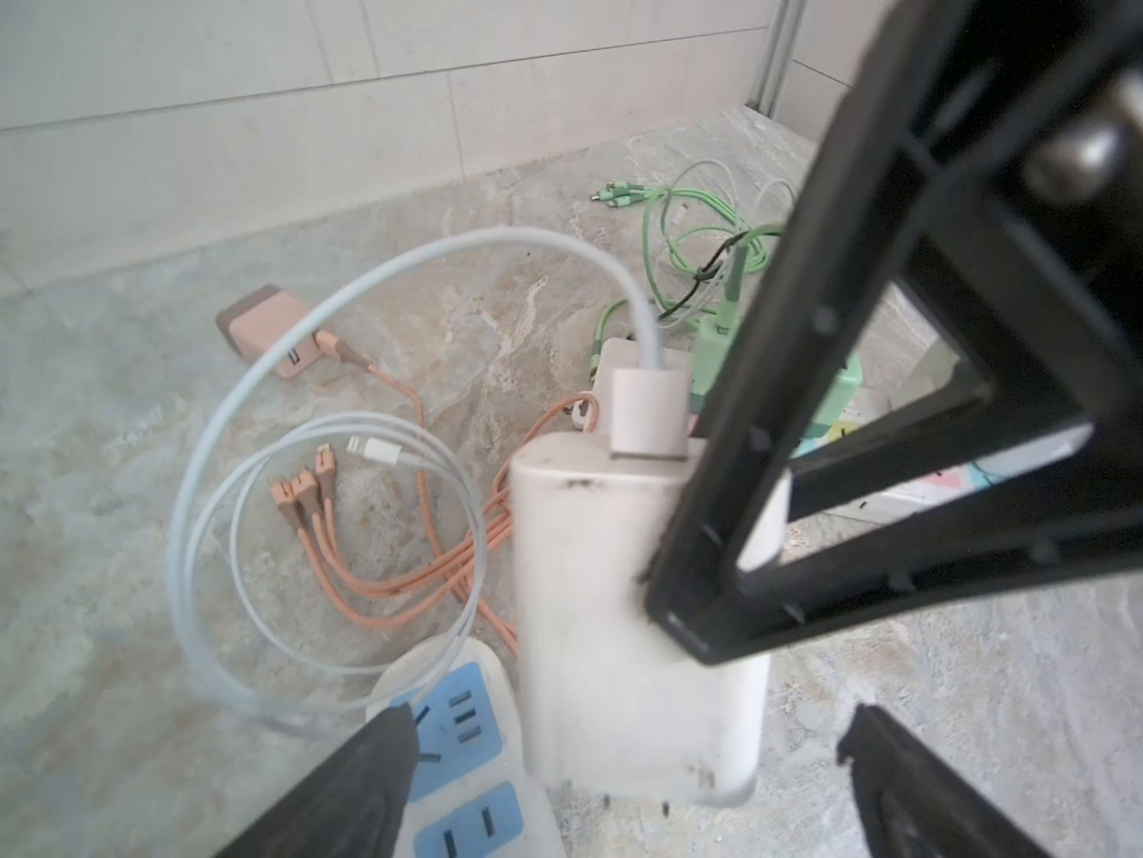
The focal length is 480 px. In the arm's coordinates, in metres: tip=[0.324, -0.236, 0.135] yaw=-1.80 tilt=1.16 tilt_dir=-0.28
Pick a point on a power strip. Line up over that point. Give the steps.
Power strip: pixel (455, 712)
Spot straight below the gripper: (624, 733)
Gap right in the image ~ -0.053 m
Gap up in the image ~ 0.026 m
Image right, in the arm's axes = (cos(yaw), sin(yaw)) = (cos(-1.80), sin(-1.80)) = (-0.227, -0.974)
Image up, in the arm's axes = (-sin(yaw), cos(yaw)) = (0.974, -0.227)
Move = gap right * image right + gap up * image up = -0.053 * (-0.227, -0.974) + 0.026 * (0.974, -0.227) = (0.037, 0.046) m
Goal = tip + move = (0.324, -0.236) + (0.037, 0.046) = (0.361, -0.190) m
Distance to move = sqrt(0.037**2 + 0.046**2) = 0.059 m
Lined up already (within 0.02 m)? 0.059 >= 0.02, so no
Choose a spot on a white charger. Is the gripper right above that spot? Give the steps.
White charger: pixel (618, 595)
Spot straight below the gripper: (624, 733)
Gap right in the image ~ -0.004 m
Gap up in the image ~ 0.013 m
Image right, in the arm's axes = (cos(yaw), sin(yaw)) = (cos(-1.80), sin(-1.80)) = (-0.227, -0.974)
Image up, in the arm's axes = (-sin(yaw), cos(yaw)) = (0.974, -0.227)
Move = gap right * image right + gap up * image up = -0.004 * (-0.227, -0.974) + 0.013 * (0.974, -0.227) = (0.014, 0.001) m
Goal = tip + move = (0.324, -0.236) + (0.014, 0.001) = (0.338, -0.235) m
Distance to move = sqrt(0.014**2 + 0.001**2) = 0.014 m
Lined up (within 0.02 m)? 0.014 < 0.02, so yes
